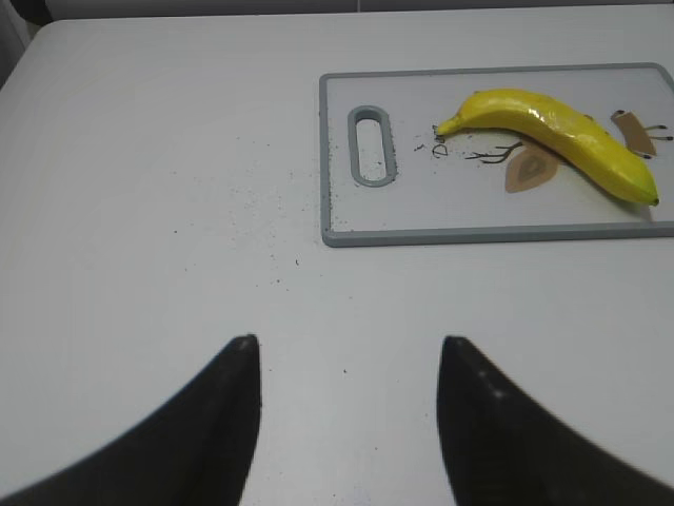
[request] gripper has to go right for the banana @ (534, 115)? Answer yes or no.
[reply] yes
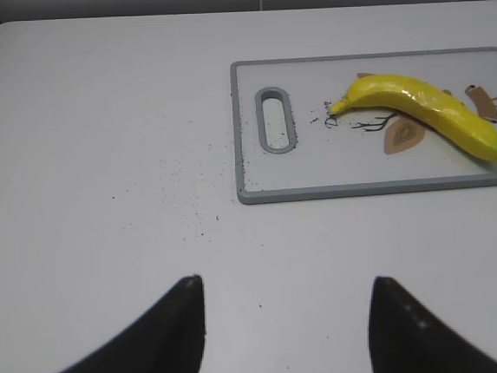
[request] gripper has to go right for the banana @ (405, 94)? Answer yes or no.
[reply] yes
